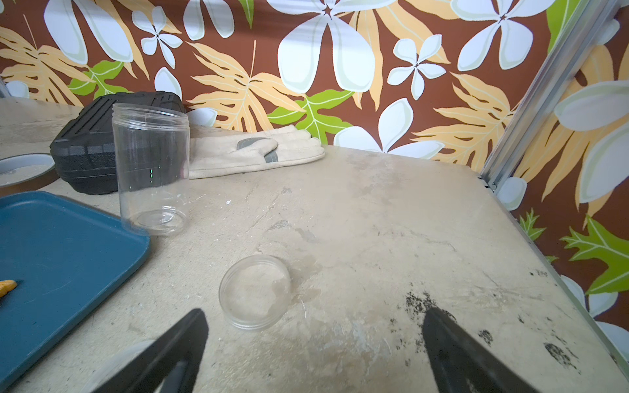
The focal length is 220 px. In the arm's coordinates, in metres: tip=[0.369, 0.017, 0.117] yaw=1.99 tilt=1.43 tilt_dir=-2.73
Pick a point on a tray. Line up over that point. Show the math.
Tray: pixel (70, 254)
Spot straight below the gripper: below the picture
Offset right in the picture ≈ -0.244 m
Offset up in the picture ≈ 0.103 m
Picture right, in the arm's axes = (cos(yaw), sin(yaw)) = (cos(1.99), sin(1.99)) = (-0.407, 0.913)
Picture up, in the arm's axes = (-sin(yaw), cos(yaw)) = (-0.913, -0.407)
Move = offset right · picture right + offset up · picture up = -0.244 · (-0.407, 0.913) + 0.103 · (-0.913, -0.407) = (0.005, -0.265) m
New position = tip + move = (0.369, 0.017) + (0.005, -0.265) = (0.374, -0.248) m
Length of the move = √(0.005² + (-0.265)²) = 0.265 m
Lined up before the move (within 0.02 m)? 0.265 ≥ 0.02, so no
